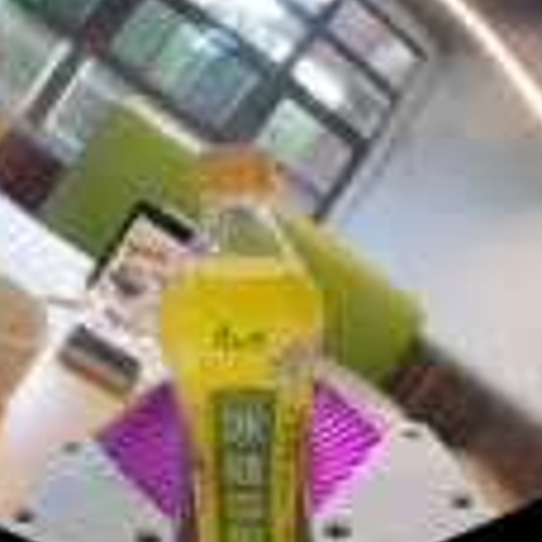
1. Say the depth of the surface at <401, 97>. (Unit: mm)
Roughly 3131 millimeters from the viewpoint.
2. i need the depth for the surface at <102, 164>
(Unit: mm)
It's roughly 1008 millimeters from the lens.
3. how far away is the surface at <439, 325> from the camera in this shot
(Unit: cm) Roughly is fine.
Roughly 166 centimeters.
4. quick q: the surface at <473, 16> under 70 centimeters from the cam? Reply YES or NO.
NO
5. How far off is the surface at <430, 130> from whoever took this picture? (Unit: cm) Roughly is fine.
It's 264 centimeters away.
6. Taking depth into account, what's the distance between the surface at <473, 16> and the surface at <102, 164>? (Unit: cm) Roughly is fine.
Around 117 centimeters.
